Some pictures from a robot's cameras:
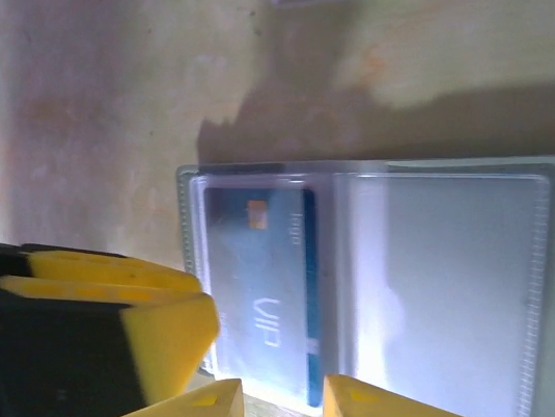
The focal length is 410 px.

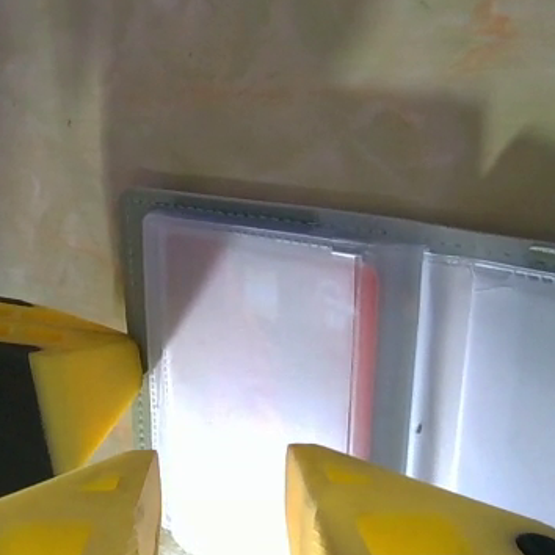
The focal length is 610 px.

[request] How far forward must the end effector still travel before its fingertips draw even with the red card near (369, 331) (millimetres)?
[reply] 34
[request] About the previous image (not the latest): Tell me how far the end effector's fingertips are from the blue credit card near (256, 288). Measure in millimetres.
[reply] 73
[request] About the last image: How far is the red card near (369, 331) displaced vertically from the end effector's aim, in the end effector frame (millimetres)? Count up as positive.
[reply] 4
